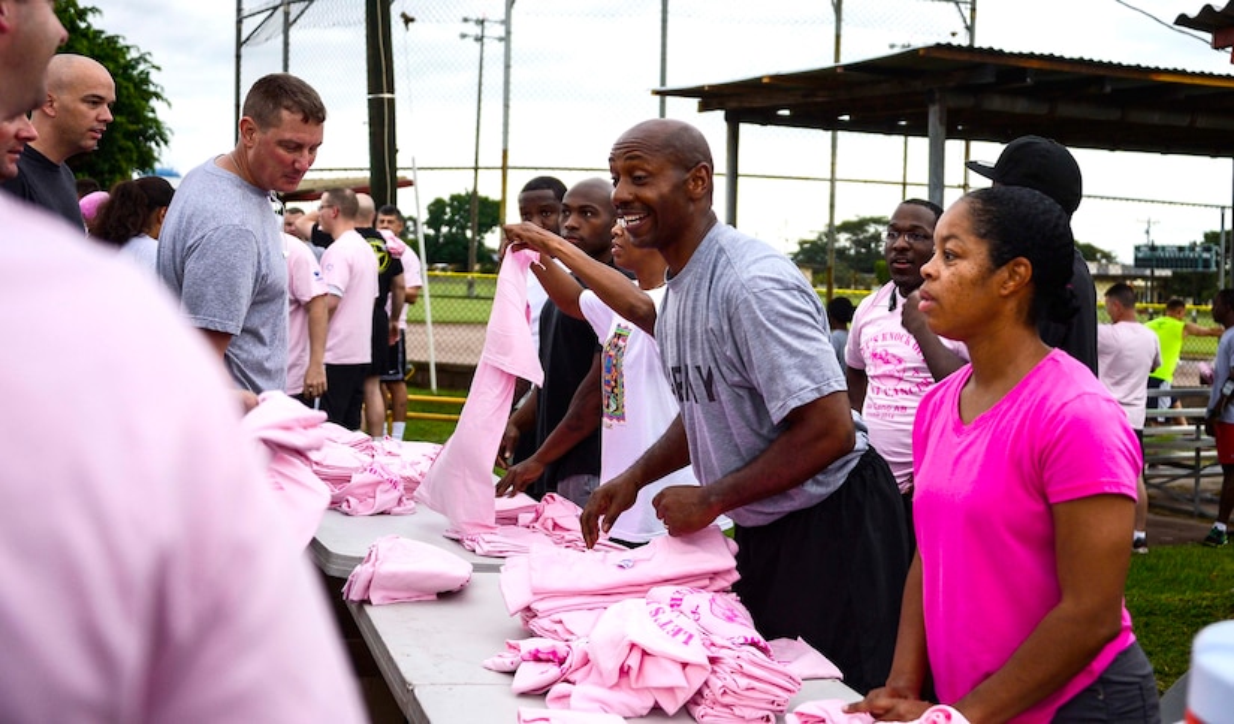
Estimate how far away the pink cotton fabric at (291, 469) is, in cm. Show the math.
Edge pixels: (254, 397), (313, 536)
Actual span ≈ 26.0 cm
Span in the image = √((313 - 254)² + (536 - 397)²) = 151 px
Focal length ≈ 1240 px
Distance from the camera = focal length · actual span / span in the image = 1240 · 26.0 / 151 = 213.5 cm
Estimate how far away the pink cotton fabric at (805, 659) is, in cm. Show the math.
Edge pixels: (768, 643), (842, 677)
Actual span ≈ 17.0 cm
Span in the image = √((842 - 768)² + (677 - 643)²) = 81 px
Distance from the camera = focal length · actual span / span in the image = 1240 · 17.0 / 81 = 260.2 cm
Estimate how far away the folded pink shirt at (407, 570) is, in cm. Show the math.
Edge pixels: (347, 578), (472, 567)
Actual span ≈ 31.5 cm
Span in the image = √((472 - 347)² + (578 - 567)²) = 125 px
Distance from the camera = focal length · actual span / span in the image = 1240 · 31.5 / 125 = 312.5 cm
